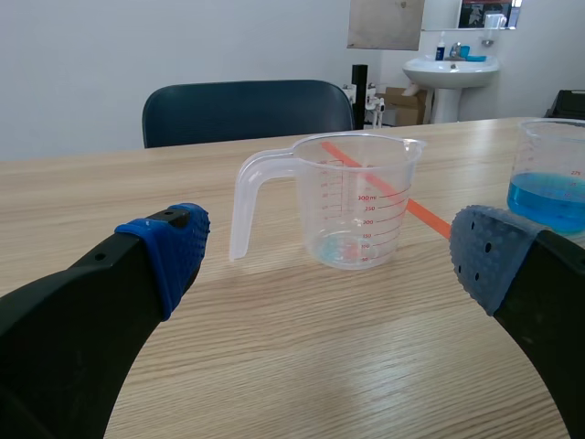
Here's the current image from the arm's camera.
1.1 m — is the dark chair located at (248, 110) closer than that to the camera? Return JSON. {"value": true}
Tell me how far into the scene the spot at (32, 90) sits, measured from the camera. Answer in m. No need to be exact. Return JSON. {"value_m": 1.46}
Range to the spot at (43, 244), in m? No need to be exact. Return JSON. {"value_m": 0.31}
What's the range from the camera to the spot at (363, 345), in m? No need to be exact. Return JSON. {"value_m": 0.21}
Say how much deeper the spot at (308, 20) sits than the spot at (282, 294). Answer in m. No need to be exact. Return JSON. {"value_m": 1.58}
